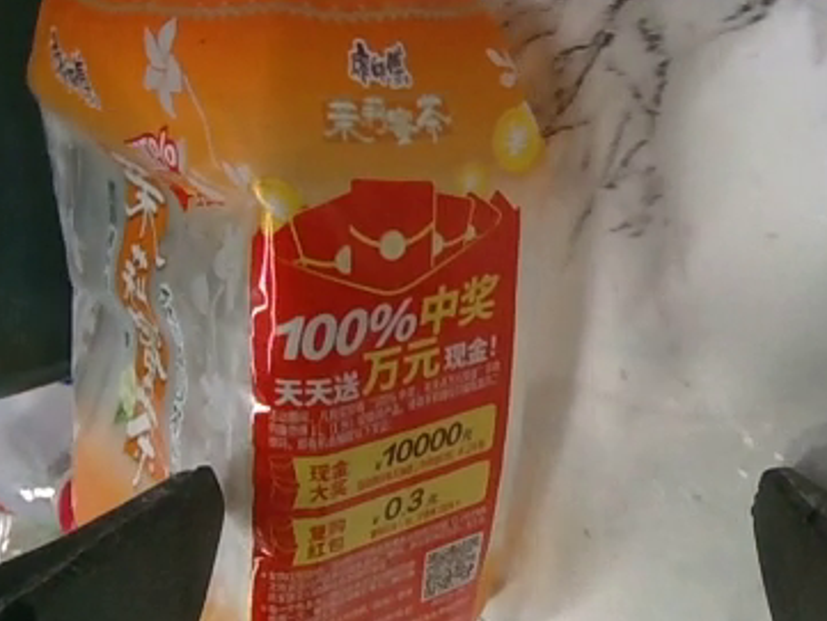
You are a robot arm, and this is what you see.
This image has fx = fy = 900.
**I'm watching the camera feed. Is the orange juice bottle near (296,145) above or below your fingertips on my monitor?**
above

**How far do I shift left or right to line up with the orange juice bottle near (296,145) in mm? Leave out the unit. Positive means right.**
-27

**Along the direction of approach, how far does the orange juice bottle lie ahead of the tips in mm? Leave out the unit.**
28

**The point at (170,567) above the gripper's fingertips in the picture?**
no

